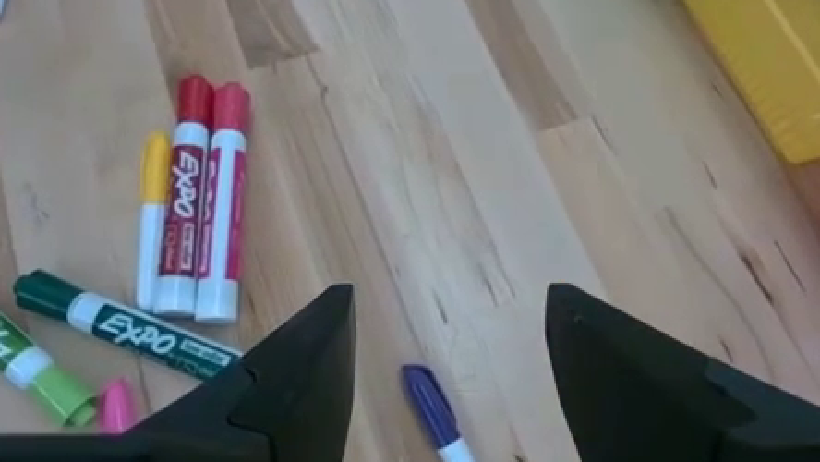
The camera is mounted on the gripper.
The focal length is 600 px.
If the arm must stay on the far side of the purple marker near (422, 389) from the pink marker near (220, 233), which side of the purple marker near (422, 389) should it be on, right or left? Answer: Right.
Which way do you tap the pink marker near (220, 233), right or left in this view, to close the gap between it and the purple marker near (422, 389)? Answer: Right.
